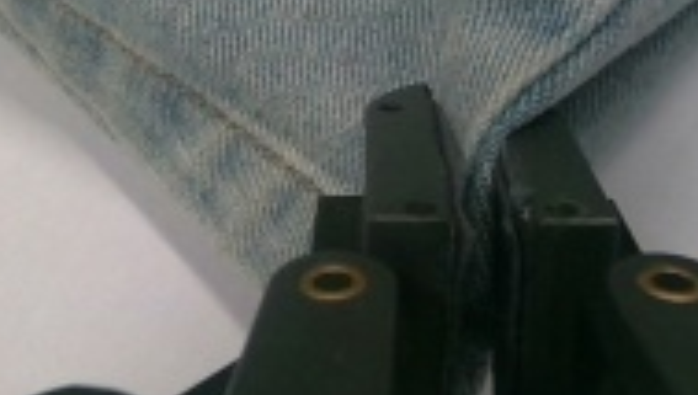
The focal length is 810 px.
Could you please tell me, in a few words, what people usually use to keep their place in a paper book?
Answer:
A bookmark
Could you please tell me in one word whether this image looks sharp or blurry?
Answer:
Blurry
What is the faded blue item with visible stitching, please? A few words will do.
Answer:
A piece of denim fabric
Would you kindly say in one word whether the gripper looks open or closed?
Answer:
Closed
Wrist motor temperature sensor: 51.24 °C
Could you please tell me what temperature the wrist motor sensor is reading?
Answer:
51.24 °C
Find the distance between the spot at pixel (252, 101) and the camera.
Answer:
roughly 11.7 cm
